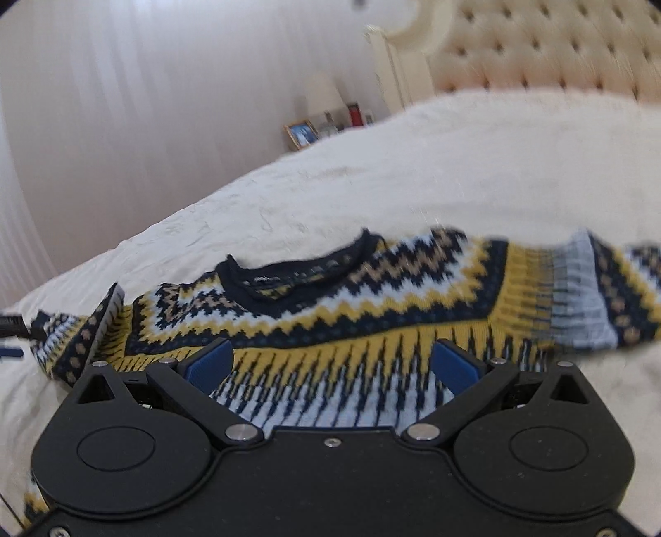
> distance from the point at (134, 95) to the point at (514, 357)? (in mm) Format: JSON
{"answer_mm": 1509}
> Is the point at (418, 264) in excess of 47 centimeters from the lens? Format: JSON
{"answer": false}
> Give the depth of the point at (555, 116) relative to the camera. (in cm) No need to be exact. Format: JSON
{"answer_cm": 56}
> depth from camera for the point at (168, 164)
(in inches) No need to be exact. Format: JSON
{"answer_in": 46}
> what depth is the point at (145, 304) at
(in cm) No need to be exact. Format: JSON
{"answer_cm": 32}
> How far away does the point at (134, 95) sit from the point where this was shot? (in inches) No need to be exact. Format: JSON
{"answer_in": 38}
